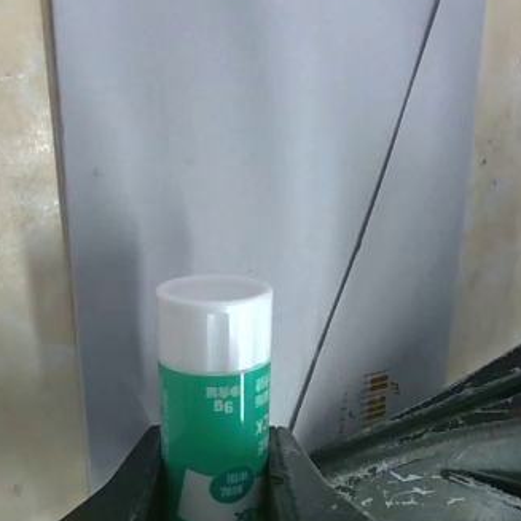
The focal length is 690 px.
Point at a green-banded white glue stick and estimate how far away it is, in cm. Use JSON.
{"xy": [214, 340], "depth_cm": 10.8}
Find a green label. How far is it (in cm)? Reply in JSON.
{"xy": [214, 405], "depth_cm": 11.2}
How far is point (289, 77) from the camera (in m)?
0.145
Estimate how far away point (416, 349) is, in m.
0.194
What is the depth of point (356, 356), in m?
0.181
